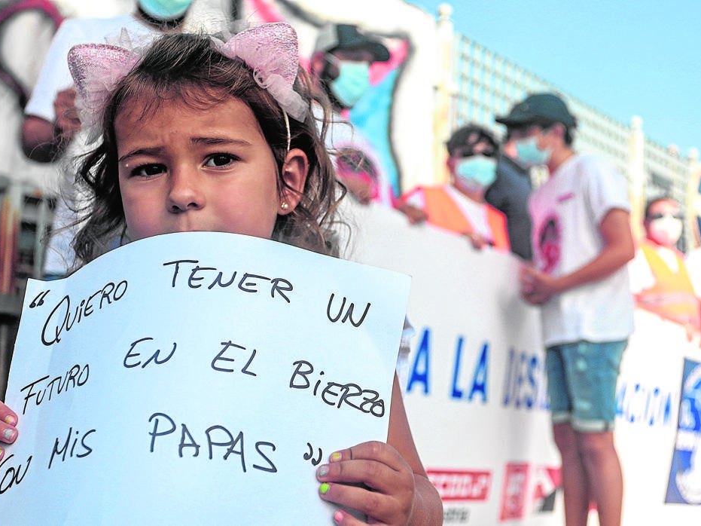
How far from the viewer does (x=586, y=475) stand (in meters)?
2.90

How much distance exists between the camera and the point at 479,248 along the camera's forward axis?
305 cm

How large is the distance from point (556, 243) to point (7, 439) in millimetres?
2392

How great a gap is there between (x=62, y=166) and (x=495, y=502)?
205 centimetres

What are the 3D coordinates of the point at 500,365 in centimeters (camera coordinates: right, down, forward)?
(57, 39, 312)

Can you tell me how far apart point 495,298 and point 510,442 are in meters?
0.56

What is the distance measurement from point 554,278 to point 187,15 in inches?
60.8

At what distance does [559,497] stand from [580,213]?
1278mm

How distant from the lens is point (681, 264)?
4.17m

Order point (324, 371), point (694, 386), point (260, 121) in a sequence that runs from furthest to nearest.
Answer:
point (694, 386) → point (260, 121) → point (324, 371)

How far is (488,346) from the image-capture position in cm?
305

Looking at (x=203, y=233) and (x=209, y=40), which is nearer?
(x=203, y=233)

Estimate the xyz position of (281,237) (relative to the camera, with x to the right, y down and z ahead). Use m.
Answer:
(-0.11, -0.04, 1.29)

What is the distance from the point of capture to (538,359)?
3362 mm

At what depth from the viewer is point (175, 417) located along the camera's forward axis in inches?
35.2

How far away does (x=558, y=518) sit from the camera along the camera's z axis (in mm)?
3471

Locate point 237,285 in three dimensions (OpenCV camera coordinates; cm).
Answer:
(-13, 3, 99)

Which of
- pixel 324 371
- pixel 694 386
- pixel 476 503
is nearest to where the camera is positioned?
pixel 324 371

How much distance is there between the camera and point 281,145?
1.25 metres

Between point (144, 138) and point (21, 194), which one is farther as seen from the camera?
point (21, 194)

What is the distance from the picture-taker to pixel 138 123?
1145 mm

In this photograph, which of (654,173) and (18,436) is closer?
(18,436)

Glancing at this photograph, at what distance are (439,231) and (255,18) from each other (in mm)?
1572
